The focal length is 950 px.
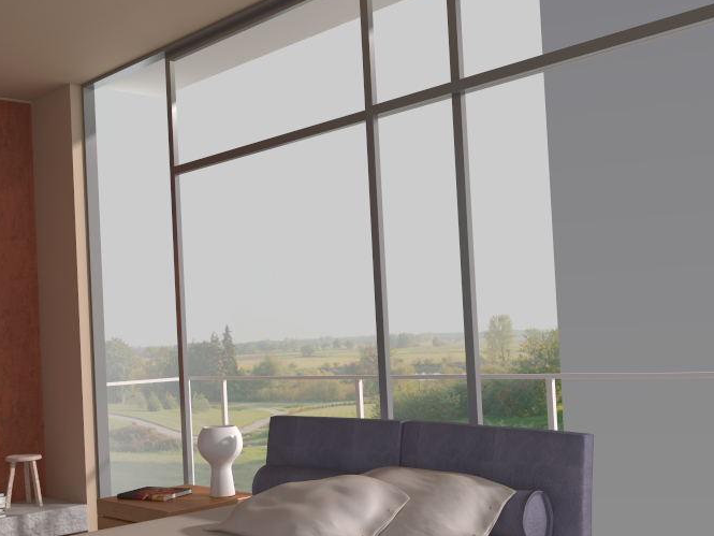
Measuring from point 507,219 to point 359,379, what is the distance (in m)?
18.9

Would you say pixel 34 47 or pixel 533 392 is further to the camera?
pixel 533 392

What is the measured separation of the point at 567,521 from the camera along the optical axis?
10.9 feet

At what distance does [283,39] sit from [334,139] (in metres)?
18.1

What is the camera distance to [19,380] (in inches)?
261

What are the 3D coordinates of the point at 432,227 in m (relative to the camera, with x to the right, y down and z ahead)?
(1.86, -1.01, 23.99)

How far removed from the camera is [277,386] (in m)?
23.3

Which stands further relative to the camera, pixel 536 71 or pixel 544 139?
pixel 544 139

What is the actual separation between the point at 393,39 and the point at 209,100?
485cm

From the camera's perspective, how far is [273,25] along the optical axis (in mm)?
5623

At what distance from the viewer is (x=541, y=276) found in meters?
24.2

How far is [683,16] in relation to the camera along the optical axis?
3576mm

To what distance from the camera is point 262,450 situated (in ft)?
75.8

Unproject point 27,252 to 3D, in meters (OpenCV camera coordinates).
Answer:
(-2.39, -0.11, 6.77)

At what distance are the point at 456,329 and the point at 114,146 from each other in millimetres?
9605

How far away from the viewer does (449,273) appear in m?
24.0

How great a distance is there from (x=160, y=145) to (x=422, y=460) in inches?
812

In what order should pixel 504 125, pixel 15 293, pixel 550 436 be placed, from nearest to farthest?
1. pixel 550 436
2. pixel 15 293
3. pixel 504 125

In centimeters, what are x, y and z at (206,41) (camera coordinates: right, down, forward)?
(-89, -133, 564)

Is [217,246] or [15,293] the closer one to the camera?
[15,293]

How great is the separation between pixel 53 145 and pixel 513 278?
18.5 metres

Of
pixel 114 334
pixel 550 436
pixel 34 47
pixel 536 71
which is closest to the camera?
pixel 550 436

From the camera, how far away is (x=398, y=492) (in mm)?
3420
